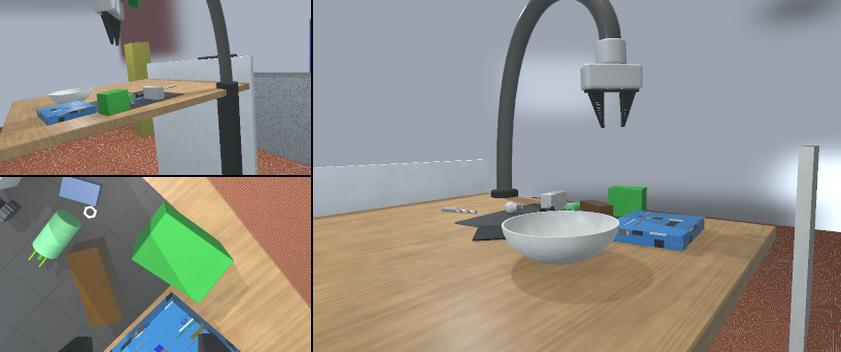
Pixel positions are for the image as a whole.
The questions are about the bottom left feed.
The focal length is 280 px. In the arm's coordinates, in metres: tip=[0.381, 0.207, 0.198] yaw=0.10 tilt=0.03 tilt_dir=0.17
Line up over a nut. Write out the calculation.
Nut: at (87, 214)
Where the gripper would land: (150, 241)
Error right in the picture ≈ -0.071 m
Error up in the picture ≈ 0.015 m
Picture right, in the arm's axes = (cos(yaw), sin(yaw)) = (cos(0.10), sin(0.10)) = (0.995, 0.100)
Picture up, in the arm's axes = (-sin(yaw), cos(yaw)) = (-0.100, 0.995)
Move = error right × picture right + error up × picture up = -0.071 × (0.995, 0.100) + 0.015 × (-0.100, 0.995) = (-0.072, 0.008) m
New position = tip + move = (0.381, 0.207) + (-0.072, 0.008) = (0.309, 0.215) m
Distance to move = √((-0.072)² + 0.008²) = 0.072 m
Lined up to begin with (within 0.02 m)? 0.072 ≥ 0.02, so no
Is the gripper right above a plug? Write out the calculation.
Plug: at (55, 235)
Where the gripper would land: (150, 241)
Error right in the picture ≈ -0.098 m
Error up in the picture ≈ 0.000 m
Picture right, in the arm's axes = (cos(yaw), sin(yaw)) = (cos(0.10), sin(0.10)) = (0.995, 0.100)
Picture up, in the arm's axes = (-sin(yaw), cos(yaw)) = (-0.100, 0.995)
Move = error right × picture right + error up × picture up = -0.098 × (0.995, 0.100) + 0.000 × (-0.100, 0.995) = (-0.098, -0.010) m
New position = tip + move = (0.381, 0.207) + (-0.098, -0.010) = (0.283, 0.197) m
Distance to move = √((-0.098)² + (-0.010)²) = 0.099 m
Lined up (within 0.02 m)? 0.099 ≥ 0.02, so no
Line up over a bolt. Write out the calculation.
Bolt: at (8, 209)
Where the gripper would land: (150, 241)
Error right in the picture ≈ -0.145 m
Error up in the picture ≈ 0.026 m
Picture right, in the arm's axes = (cos(yaw), sin(yaw)) = (cos(0.10), sin(0.10)) = (0.995, 0.100)
Picture up, in the arm's axes = (-sin(yaw), cos(yaw)) = (-0.100, 0.995)
Move = error right × picture right + error up × picture up = -0.145 × (0.995, 0.100) + 0.026 × (-0.100, 0.995) = (-0.147, 0.011) m
New position = tip + move = (0.381, 0.207) + (-0.147, 0.011) = (0.234, 0.218) m
Distance to move = √((-0.147)² + 0.011²) = 0.147 m
Lined up to begin with (within 0.02 m)? 0.147 ≥ 0.02, so no
